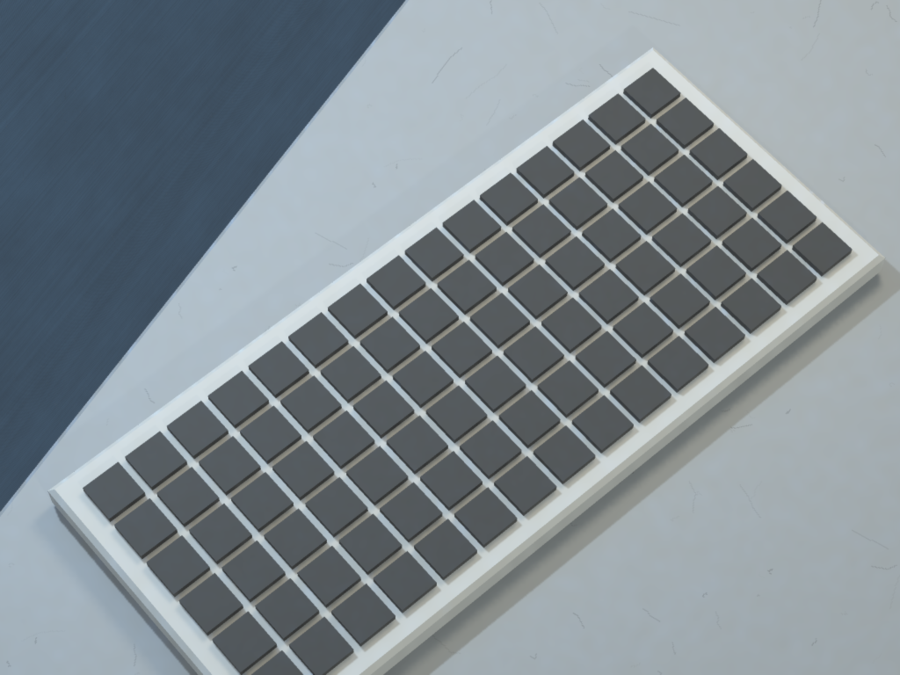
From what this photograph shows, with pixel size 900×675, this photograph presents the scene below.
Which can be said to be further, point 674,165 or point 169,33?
point 169,33

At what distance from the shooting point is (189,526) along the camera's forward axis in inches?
31.18

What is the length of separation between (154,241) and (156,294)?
6.1cm

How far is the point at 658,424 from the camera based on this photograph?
2.663 feet

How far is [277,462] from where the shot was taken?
0.80 m

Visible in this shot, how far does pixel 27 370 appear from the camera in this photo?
4.667 ft

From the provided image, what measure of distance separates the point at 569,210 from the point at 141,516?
20.2 centimetres

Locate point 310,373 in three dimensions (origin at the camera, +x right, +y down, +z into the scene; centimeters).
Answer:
(-5.2, 1.4, 82.1)

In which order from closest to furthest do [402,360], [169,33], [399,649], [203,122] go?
[399,649], [402,360], [169,33], [203,122]

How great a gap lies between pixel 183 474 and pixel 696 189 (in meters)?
0.23

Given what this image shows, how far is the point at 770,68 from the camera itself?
0.90 metres

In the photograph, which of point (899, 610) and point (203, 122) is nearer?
point (899, 610)

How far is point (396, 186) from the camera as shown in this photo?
2.875 ft

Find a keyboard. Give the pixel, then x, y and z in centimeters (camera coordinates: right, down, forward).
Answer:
(466, 387), at (0.6, 1.8, 81.9)

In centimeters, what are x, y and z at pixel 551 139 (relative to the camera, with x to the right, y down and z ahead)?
(4.0, -7.8, 87.0)

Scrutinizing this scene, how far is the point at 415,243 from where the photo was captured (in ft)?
2.77

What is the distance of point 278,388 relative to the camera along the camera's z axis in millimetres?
815

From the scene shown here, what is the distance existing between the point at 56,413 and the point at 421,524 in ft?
2.47
